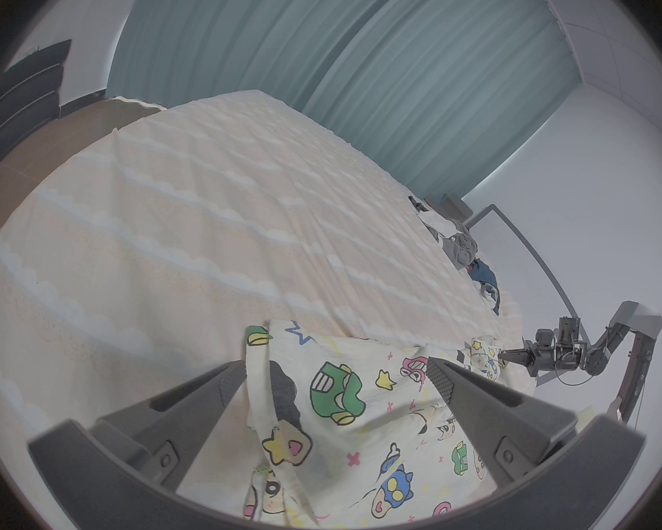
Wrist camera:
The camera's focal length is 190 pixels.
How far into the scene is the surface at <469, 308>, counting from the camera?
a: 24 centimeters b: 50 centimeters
b
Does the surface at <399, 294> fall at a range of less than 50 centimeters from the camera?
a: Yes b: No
a
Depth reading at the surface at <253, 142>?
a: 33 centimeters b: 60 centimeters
a
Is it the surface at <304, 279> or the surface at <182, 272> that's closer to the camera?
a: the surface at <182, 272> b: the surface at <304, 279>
a
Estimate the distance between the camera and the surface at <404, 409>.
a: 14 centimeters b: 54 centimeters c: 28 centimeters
a
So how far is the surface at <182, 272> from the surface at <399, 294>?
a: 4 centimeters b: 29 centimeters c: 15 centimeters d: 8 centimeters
b
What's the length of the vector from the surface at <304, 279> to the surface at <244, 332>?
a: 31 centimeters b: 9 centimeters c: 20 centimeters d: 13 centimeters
b
